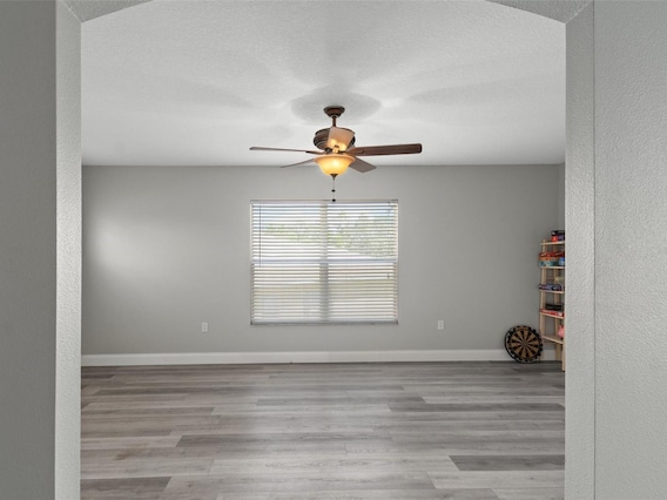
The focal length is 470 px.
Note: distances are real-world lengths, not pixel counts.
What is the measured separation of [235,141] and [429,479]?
3363mm

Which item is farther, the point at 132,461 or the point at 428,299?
the point at 428,299

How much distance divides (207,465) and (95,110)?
273 centimetres

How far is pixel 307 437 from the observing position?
133 inches

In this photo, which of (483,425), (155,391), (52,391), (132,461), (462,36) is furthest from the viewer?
(155,391)

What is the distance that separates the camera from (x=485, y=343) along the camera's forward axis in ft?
19.5

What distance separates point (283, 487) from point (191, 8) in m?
2.51

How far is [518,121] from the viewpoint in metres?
4.08

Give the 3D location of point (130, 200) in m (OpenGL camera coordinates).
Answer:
(-2.49, 0.61, -5.76)

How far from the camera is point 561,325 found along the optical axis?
5.72 meters

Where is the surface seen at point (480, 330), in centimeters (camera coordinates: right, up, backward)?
(183, -100, -595)

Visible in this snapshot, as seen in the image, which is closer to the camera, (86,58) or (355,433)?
(86,58)

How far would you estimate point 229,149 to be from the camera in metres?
4.93

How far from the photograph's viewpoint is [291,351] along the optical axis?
583 cm

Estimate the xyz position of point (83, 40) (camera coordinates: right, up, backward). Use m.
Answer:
(-1.33, 1.12, -2.49)

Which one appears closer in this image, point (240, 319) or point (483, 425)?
point (483, 425)

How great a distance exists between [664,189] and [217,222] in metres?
5.04

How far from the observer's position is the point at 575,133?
1.45 meters

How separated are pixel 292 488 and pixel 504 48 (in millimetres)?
2710

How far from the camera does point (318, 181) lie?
5864 millimetres

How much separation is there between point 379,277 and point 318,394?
1933 millimetres

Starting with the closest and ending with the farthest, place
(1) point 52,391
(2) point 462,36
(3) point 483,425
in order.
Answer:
(1) point 52,391 → (2) point 462,36 → (3) point 483,425

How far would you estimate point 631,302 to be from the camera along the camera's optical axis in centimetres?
135
